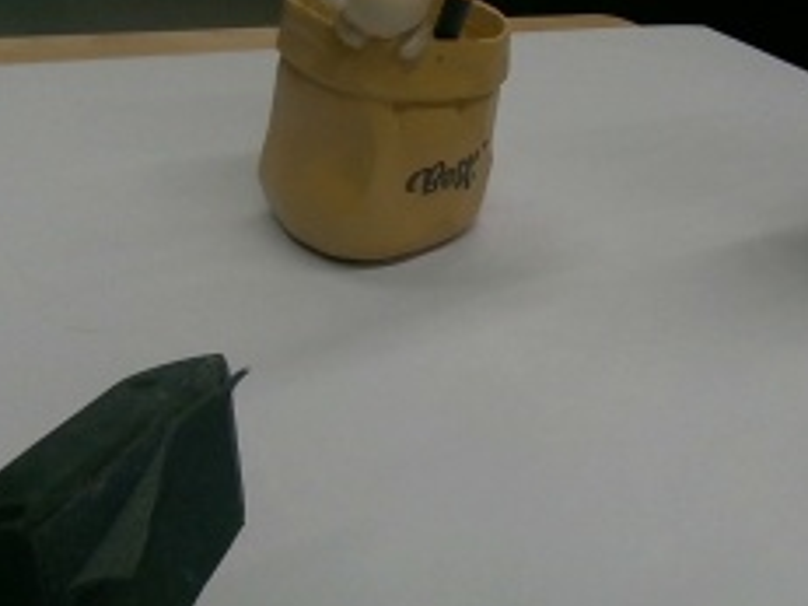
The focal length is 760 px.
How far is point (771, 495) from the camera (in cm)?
21.5
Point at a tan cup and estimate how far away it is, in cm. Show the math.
Pixel: (376, 148)
Edges: (360, 261), (394, 40)
Size in the image = sqrt((394 - 360)**2 + (261 - 40)**2) = 224 px
Actual size ~ 7.3 cm
Depth = focal length * actual size / size in the image = 760 * 7.3 / 224 = 24.8 cm
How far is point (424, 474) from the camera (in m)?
0.198
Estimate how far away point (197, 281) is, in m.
0.245
